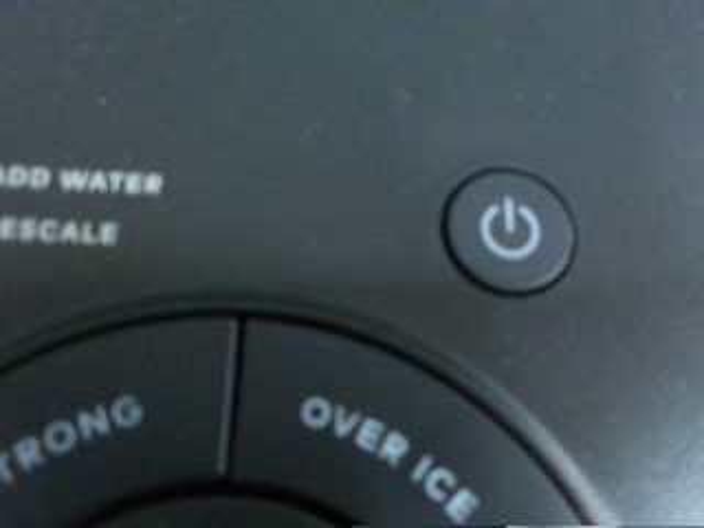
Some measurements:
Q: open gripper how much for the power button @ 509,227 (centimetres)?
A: 1.2 cm
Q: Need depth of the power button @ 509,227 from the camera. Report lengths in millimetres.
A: 62 mm.
